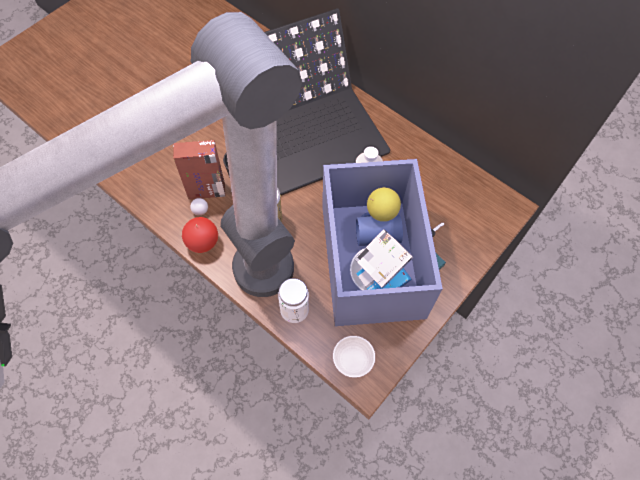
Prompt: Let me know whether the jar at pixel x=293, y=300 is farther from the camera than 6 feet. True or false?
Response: false

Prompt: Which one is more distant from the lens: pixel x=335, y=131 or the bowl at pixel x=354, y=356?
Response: It's pixel x=335, y=131.

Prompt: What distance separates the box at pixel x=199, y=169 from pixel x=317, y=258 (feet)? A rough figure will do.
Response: Approximately 1 foot.

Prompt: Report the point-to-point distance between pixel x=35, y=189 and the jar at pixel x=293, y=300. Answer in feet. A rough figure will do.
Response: Estimated: 2 feet.

